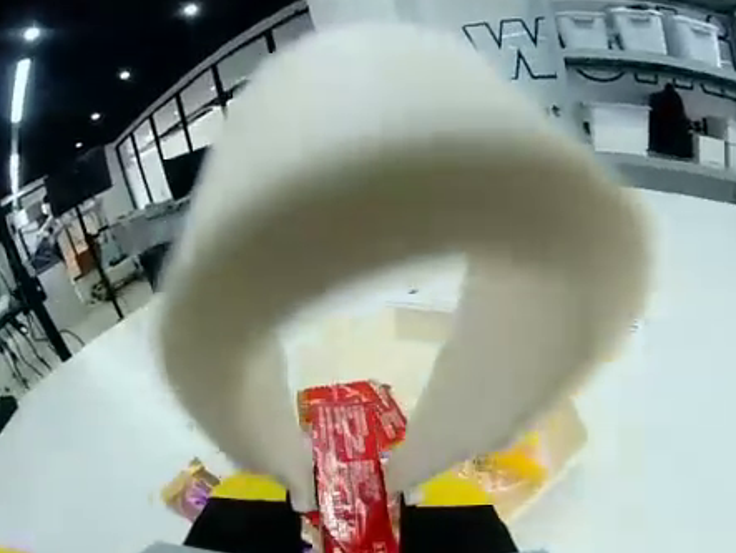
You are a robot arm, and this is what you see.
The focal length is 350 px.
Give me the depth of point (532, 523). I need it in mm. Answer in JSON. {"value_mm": 136}
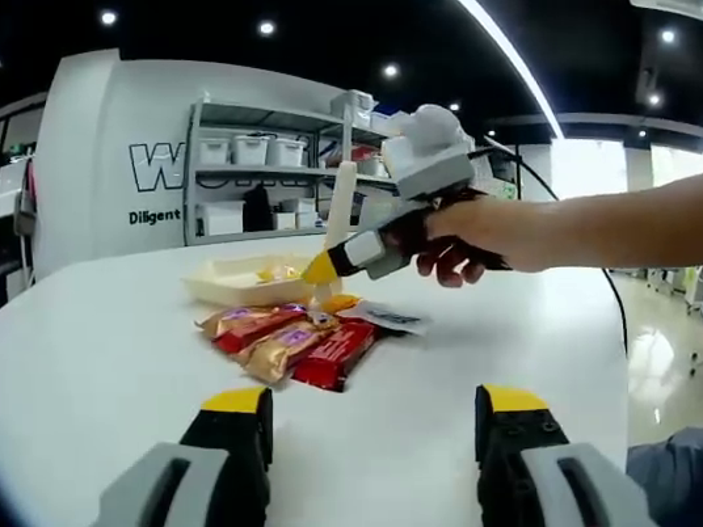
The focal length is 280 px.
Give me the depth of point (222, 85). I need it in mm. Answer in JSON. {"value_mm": 2221}
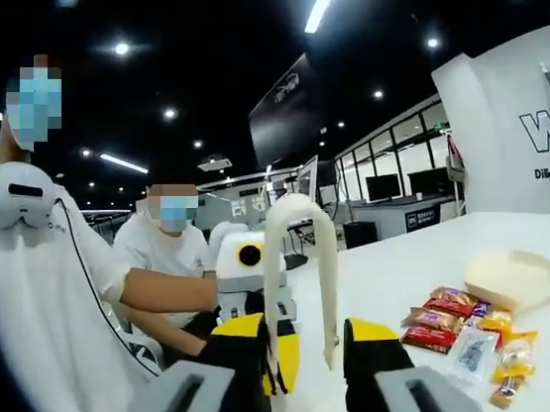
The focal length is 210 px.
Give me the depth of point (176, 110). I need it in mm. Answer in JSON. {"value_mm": 2898}
